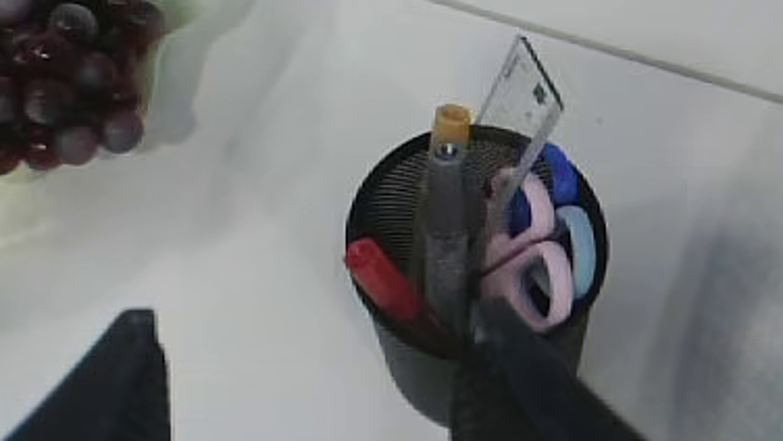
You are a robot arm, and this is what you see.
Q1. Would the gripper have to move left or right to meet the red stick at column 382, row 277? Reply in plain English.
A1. For alignment with the red stick at column 382, row 277, the direction of travel is right.

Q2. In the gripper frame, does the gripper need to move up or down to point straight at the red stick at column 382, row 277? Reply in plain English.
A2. To aim directly at the red stick at column 382, row 277, the end effector must shift, in its own frame, down.

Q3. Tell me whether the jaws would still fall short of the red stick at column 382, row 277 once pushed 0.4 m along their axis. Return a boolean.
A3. False

